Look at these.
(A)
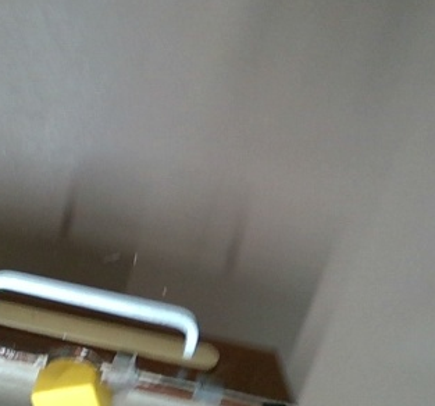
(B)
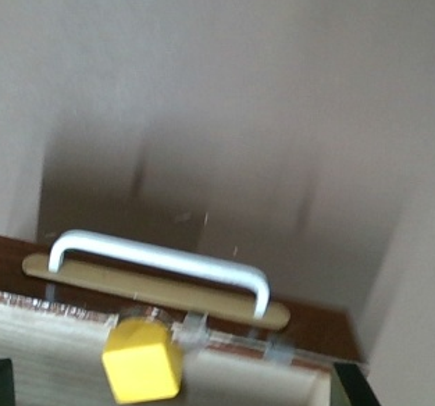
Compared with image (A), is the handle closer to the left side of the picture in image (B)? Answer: no
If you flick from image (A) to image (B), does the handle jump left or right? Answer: right
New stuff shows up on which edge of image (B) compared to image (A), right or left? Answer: left
